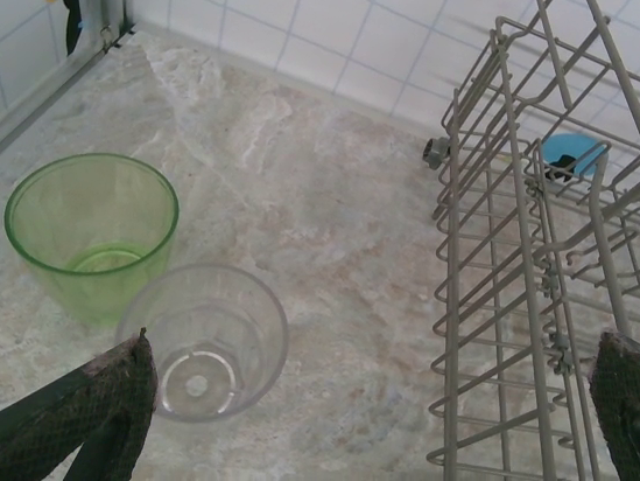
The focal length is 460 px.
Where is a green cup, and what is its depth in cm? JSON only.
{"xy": [92, 218], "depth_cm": 30.6}
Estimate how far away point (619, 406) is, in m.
0.085
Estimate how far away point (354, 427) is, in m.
0.313
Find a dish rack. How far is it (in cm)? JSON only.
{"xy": [620, 238], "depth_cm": 54.1}
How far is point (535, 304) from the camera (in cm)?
22.4
